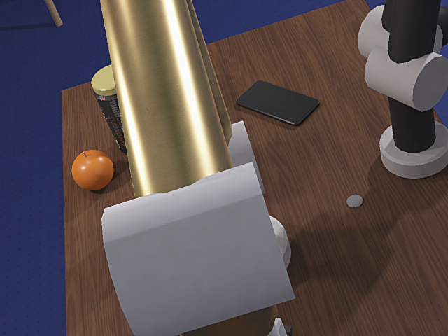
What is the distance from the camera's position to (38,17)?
10.585ft

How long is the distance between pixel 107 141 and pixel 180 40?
80.3 centimetres

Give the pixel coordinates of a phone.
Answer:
(278, 103)

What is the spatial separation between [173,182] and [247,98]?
860 millimetres

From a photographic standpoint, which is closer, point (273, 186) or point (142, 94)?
point (142, 94)

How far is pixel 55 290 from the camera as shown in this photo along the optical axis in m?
2.092

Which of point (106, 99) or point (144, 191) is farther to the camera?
point (106, 99)

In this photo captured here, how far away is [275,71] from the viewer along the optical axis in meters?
1.414

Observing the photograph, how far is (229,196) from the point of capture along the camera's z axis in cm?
48.7

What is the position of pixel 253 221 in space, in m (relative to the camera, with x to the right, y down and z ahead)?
(0.018, 0.033, 0.476)

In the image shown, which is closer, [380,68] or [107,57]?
[380,68]

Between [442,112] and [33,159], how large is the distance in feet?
4.265

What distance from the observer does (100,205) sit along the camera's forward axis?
127.2cm

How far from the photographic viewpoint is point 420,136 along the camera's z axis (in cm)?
110.7

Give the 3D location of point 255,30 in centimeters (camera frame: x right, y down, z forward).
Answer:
(6.2, -27.2, 152.6)

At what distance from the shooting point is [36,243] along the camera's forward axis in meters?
2.244

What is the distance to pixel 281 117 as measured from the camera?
4.277 ft

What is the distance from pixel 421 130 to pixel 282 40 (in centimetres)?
45.5
